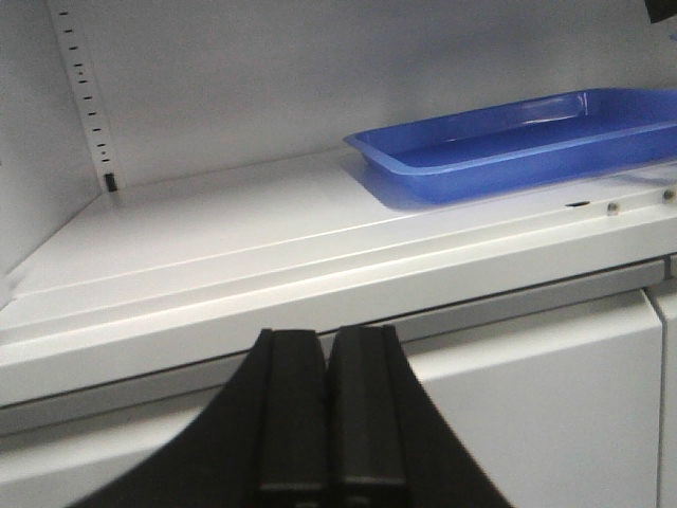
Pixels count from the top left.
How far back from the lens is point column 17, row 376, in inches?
10.9 in
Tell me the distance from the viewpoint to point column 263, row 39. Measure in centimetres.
67.5 cm
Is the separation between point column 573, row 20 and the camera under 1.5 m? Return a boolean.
true
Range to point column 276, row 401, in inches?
3.4 in
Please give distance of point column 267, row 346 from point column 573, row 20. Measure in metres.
0.793 m
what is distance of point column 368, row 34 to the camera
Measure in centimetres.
69.5 cm
